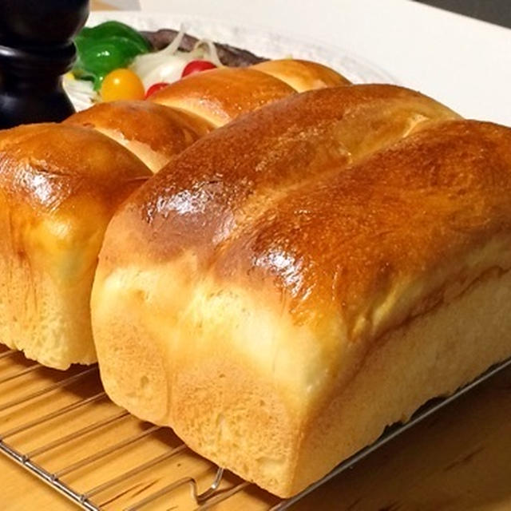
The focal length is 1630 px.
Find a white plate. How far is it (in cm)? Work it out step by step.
Location: (252, 42)
Edge pixels: (92, 13), (396, 81)
Apparent size = √((396 - 92)² + (81 - 13)²) = 312 px
Actual size ≈ 24.5 cm
Depth = focal length × actual size / apparent size = 1630 × 24.5 / 312 = 128.0 cm
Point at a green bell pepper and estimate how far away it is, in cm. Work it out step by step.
Location: (106, 50)
Edge pixels: (73, 68), (139, 33)
Apparent size = √((139 - 73)² + (68 - 33)²) = 75 px
Actual size ≈ 5.8 cm
Depth = focal length × actual size / apparent size = 1630 × 5.8 / 75 = 126.1 cm
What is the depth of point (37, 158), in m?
0.82
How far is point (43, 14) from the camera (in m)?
0.89
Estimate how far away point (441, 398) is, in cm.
82.4
